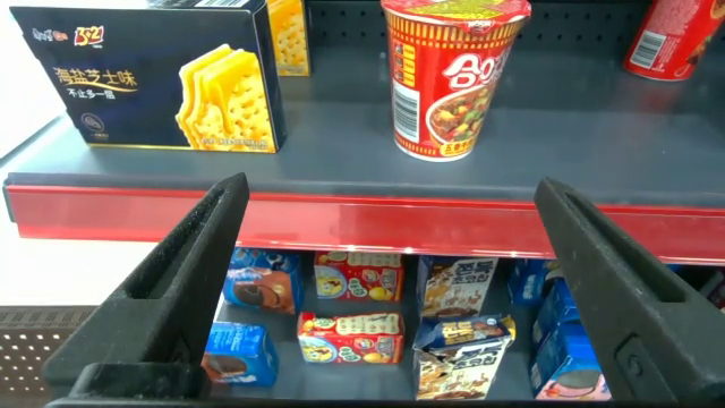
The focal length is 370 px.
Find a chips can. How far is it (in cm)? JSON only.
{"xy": [683, 22], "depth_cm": 33.4}
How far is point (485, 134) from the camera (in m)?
0.282
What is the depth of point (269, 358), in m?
0.486
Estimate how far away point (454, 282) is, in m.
0.515
